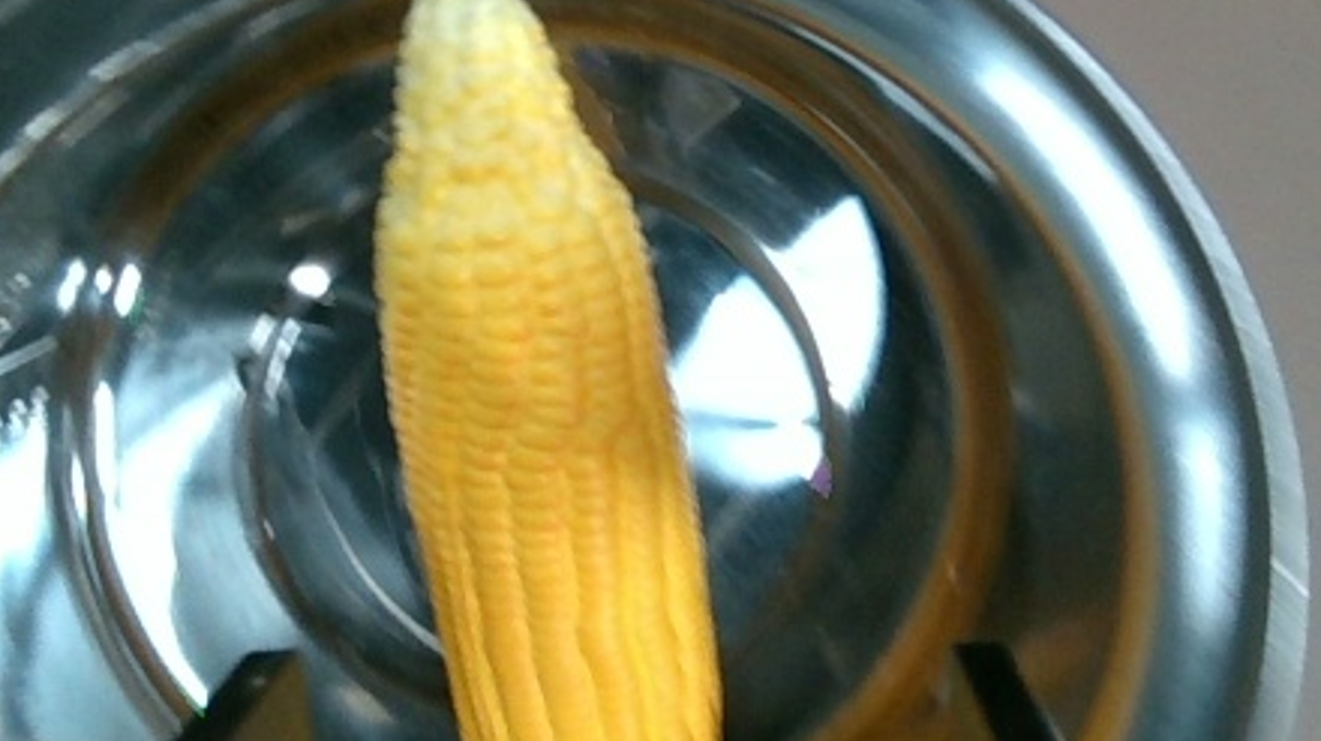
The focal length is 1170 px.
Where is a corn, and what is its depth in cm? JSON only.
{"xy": [550, 490], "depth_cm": 17.1}
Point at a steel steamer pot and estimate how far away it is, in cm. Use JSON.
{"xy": [70, 460], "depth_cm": 20.5}
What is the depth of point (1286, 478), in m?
0.17
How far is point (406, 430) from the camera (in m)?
0.17
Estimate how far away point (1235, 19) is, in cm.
30.6
